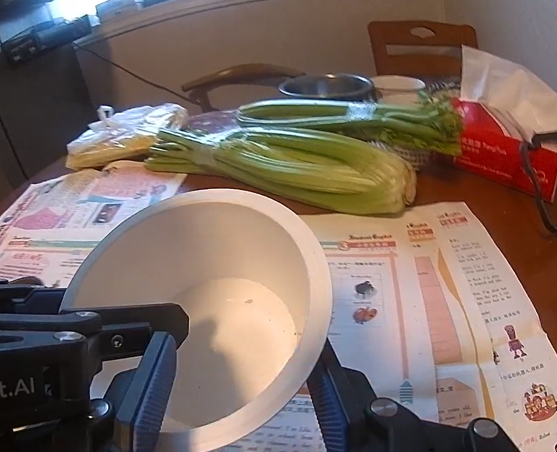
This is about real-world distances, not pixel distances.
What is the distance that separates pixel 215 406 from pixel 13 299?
0.095 meters

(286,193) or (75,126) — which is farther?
(75,126)

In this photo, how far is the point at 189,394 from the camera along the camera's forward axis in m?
0.134

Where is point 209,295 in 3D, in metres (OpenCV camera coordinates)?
(-0.033, 0.033, 0.165)

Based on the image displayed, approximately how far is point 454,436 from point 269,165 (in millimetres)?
357

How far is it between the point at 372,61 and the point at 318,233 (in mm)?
1205

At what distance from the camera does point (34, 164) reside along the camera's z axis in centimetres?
93.6

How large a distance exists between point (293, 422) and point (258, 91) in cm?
132.6

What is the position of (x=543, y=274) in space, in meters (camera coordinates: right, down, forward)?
(0.256, 0.040, 0.266)

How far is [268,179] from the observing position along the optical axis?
40.3 centimetres

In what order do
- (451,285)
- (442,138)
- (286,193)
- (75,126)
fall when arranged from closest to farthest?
(451,285) → (442,138) → (286,193) → (75,126)

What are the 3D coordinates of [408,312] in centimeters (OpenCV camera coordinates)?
(10.3, 6.6, 25.8)

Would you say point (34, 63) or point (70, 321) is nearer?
point (70, 321)

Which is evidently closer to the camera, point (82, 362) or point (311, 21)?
point (82, 362)

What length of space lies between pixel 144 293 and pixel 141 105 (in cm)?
143.3

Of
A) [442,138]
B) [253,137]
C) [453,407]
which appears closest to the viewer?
[453,407]

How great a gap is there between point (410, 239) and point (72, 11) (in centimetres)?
156.9

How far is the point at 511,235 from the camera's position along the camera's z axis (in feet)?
1.032

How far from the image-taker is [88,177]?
547mm

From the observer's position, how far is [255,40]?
49.10 inches

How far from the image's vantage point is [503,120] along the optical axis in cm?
35.9

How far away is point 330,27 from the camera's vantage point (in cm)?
121.7

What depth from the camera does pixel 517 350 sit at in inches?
8.37
